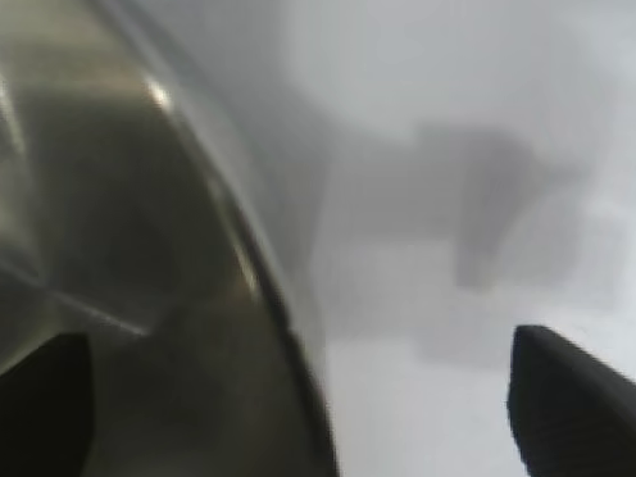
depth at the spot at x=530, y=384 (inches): 5
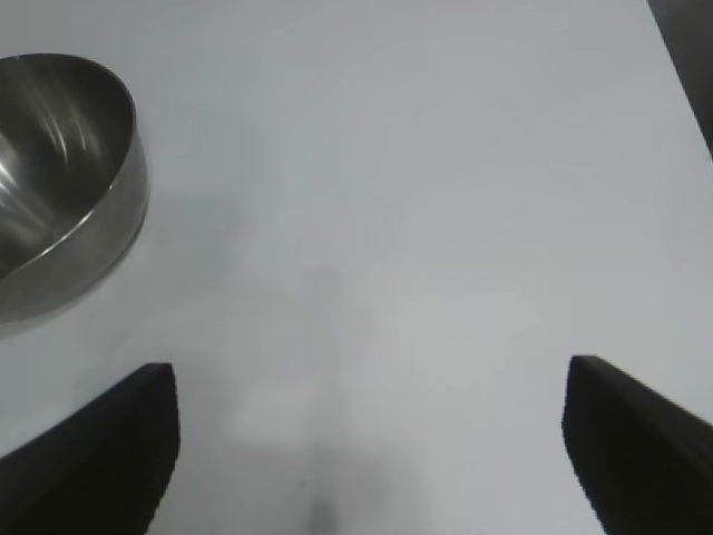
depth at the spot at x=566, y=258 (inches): 15
